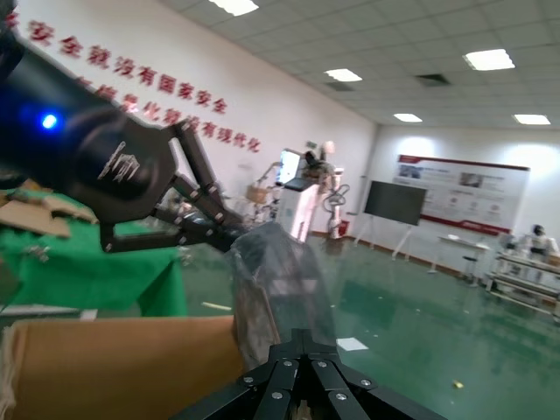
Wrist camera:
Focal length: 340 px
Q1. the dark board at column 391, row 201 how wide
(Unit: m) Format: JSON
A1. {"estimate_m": 0.75}

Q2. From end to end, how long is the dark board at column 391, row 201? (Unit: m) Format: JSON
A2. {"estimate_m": 1.18}

